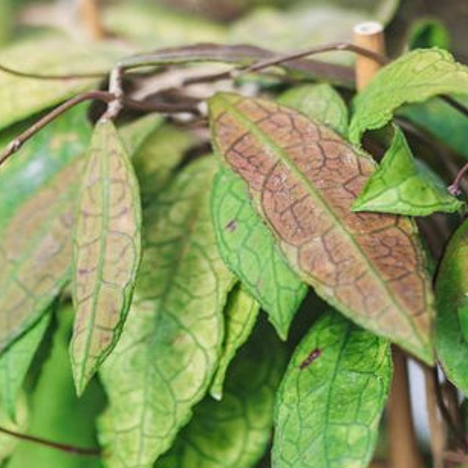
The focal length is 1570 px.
(1) Along the viewing direction, how far away is the bamboo stake at (370, 43)? No need to be exact. Say it as you would aloud.
Solution: fifty-six centimetres
(2) So how far away from us is the green leaf at (104, 253) in this picture? No need to be exact. Say it as you would aloud.
Solution: fifty centimetres
(3) Is point (372, 380) more than 30 centimetres from where the picture was taken? Answer yes or no.
Solution: yes
